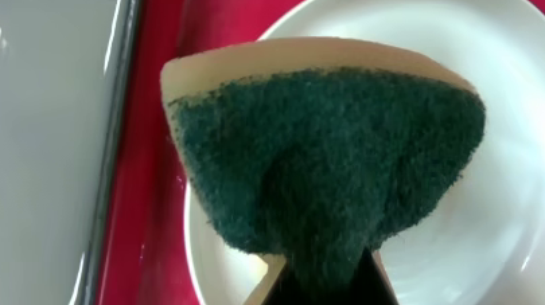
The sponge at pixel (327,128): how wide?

about 4.6 centimeters

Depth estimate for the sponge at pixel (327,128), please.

about 7.3 centimeters

